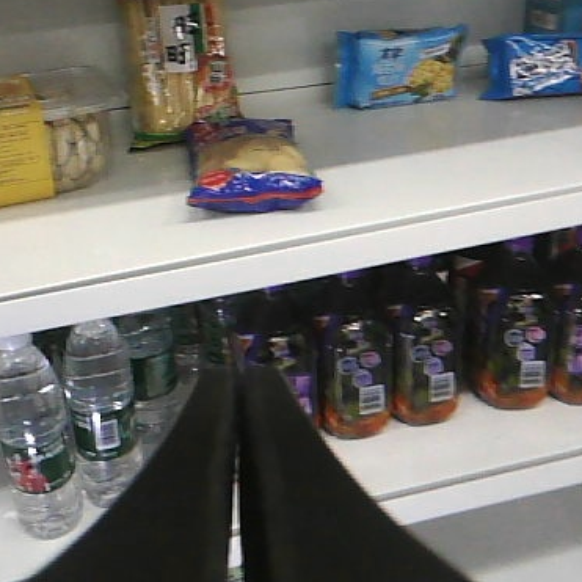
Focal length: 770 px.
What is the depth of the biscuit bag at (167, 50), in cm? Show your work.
Physical size ≈ 10.9 cm
Opposite edges: (125, 53), (227, 47)
Apparent size = √((227 − 125)² + (53 − 47)²) = 102 px
Depth = focal length × physical size ÷ apparent size = 770 × 10.9 ÷ 102 = 82.3 cm
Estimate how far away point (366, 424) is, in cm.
77.4
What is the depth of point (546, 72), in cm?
82.4
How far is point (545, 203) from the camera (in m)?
0.618
